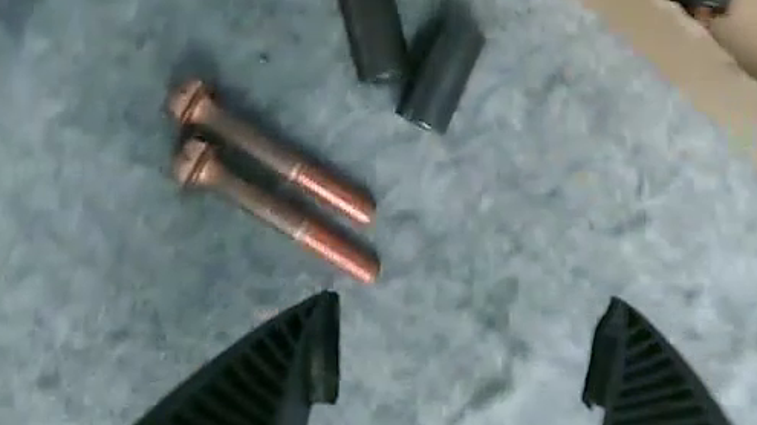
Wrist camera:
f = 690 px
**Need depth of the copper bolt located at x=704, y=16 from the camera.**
0.209 meters

